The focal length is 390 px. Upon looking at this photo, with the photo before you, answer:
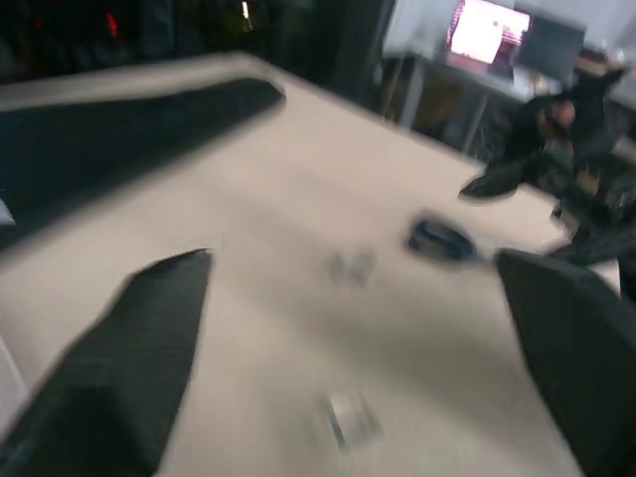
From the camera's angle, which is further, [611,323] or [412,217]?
[412,217]

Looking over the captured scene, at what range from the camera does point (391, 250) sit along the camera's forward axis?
0.420 m

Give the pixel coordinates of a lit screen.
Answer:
(488, 31)

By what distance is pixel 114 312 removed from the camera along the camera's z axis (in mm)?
67

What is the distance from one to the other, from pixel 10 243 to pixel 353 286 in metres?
0.282

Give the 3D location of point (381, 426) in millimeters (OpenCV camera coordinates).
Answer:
(43, 129, 270)

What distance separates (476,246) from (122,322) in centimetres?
44.9

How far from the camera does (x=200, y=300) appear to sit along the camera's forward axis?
91 millimetres

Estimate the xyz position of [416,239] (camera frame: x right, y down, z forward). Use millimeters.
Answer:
(106, 0, 430)

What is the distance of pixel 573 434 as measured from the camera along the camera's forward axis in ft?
0.236

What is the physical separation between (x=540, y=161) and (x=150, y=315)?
0.943ft

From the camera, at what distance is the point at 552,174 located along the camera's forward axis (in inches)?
10.72

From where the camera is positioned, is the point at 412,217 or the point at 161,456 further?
the point at 412,217

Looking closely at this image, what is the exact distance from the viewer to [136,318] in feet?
0.215

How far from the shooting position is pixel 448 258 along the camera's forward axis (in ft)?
1.389

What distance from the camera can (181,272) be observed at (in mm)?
82

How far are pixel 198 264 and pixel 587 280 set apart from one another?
8.2 cm
